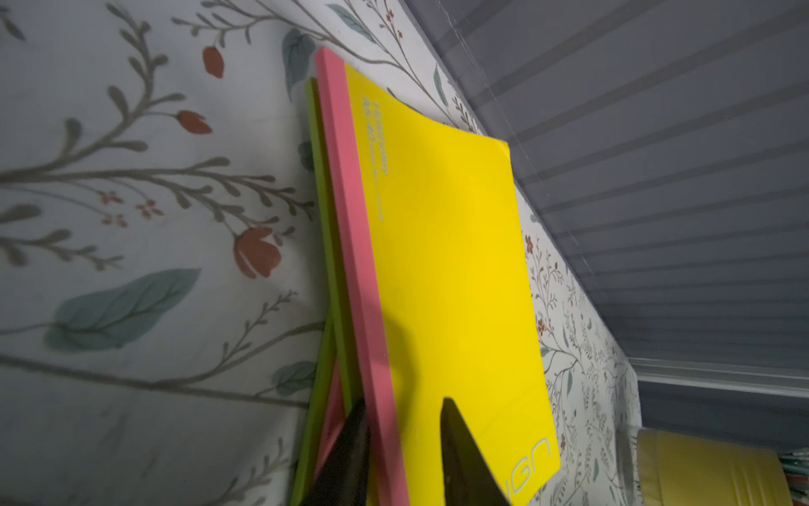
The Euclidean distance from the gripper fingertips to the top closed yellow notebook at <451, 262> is sixty-eight millimetres.
